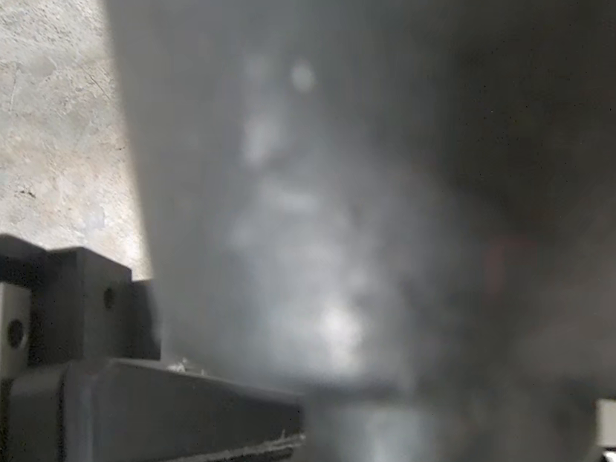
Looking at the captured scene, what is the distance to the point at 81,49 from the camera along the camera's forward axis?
317 mm

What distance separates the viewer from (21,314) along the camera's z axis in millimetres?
138

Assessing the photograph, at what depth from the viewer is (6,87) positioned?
33.6 centimetres

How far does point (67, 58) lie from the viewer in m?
0.320

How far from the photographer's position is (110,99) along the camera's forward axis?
0.313 meters

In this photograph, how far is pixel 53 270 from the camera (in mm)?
146

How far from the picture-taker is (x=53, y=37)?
323 millimetres
